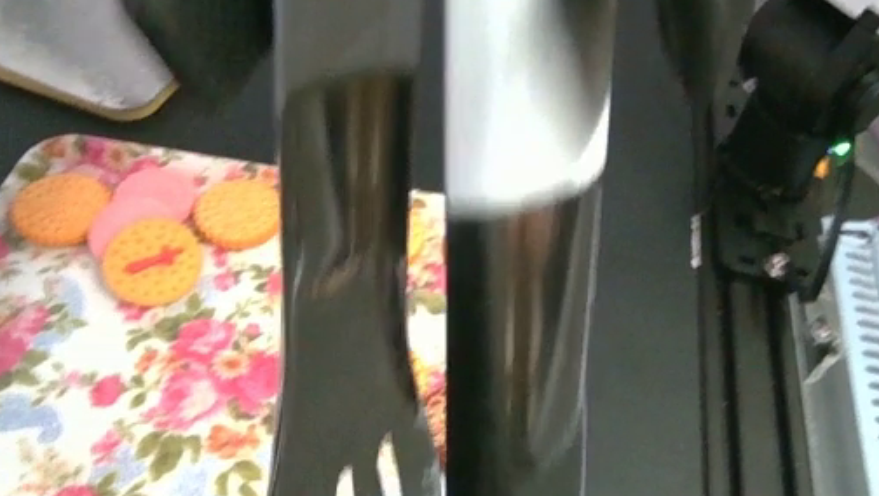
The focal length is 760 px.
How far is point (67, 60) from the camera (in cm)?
49.1
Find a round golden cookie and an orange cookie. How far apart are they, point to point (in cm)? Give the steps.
Round golden cookie: at (236, 212), depth ~ 42.5 cm
Orange cookie: at (154, 254), depth ~ 39.3 cm
Difference across the image ~ 3.8 cm
Depth difference = 42.5 - 39.3 = 3.2 cm
Straight-line distance = sqrt(difference across the image**2 + depth difference**2) = sqrt(3.8**2 + 3.2**2) = 5.0 cm
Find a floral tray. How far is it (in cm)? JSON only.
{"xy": [61, 407], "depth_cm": 34.7}
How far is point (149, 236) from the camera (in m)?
0.396
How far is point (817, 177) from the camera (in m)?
0.498
